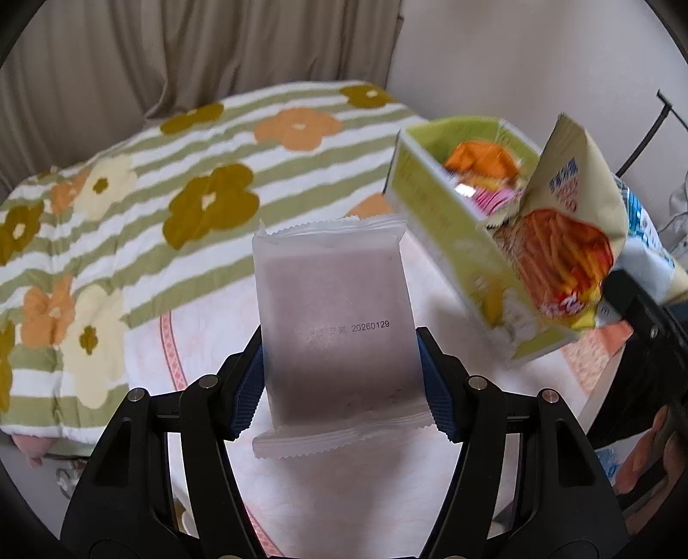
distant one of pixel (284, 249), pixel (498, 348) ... Pixel (498, 348)
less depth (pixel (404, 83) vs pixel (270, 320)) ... Pixel (270, 320)
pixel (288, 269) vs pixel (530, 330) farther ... Pixel (530, 330)
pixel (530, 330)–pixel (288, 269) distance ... 0.254 metres
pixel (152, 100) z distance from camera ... 0.710 metres
